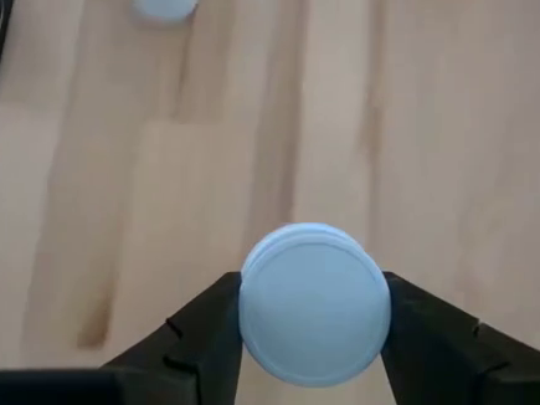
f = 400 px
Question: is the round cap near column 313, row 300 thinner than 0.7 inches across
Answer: no

